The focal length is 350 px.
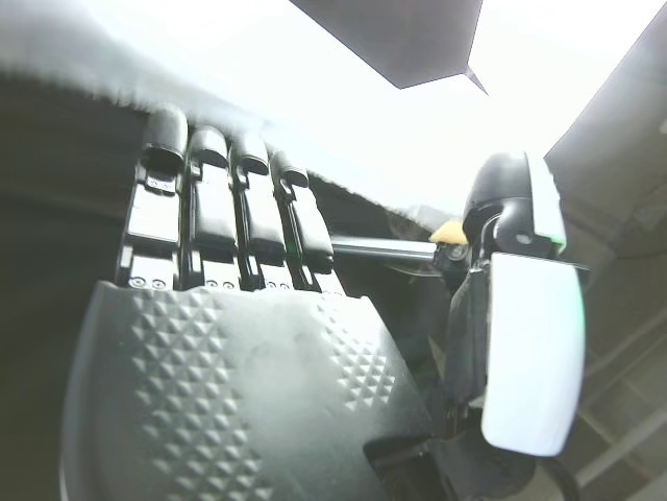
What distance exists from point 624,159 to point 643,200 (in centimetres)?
25.5

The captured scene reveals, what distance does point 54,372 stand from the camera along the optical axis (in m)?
0.443

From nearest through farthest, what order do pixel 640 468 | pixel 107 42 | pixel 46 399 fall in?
pixel 107 42 < pixel 46 399 < pixel 640 468

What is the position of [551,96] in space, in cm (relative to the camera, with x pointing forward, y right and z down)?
(58.9, 35.9, -30.9)

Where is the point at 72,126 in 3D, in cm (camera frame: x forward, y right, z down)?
(53.0, -42.8, -23.3)

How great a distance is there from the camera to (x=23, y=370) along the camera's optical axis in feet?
1.392

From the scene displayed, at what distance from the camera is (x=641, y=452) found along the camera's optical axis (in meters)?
1.817

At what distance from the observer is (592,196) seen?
1974mm

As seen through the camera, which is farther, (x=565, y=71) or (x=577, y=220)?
(x=577, y=220)

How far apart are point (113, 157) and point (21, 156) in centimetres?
12.5

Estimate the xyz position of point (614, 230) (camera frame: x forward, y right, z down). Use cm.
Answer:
(190.3, 150.9, -25.1)

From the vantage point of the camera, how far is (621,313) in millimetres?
2014

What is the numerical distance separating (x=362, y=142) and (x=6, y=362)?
1.808 feet

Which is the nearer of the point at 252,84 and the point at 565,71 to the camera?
the point at 252,84

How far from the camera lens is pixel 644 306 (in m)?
1.935

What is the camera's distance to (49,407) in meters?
0.430

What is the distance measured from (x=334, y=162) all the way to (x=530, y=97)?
367 millimetres

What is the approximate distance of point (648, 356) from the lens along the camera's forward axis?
1929mm

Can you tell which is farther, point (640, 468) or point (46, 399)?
point (640, 468)

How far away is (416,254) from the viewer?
0.530m

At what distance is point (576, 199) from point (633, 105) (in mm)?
560

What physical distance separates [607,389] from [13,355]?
8.763 feet

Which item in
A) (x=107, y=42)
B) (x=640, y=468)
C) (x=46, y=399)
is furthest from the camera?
(x=640, y=468)
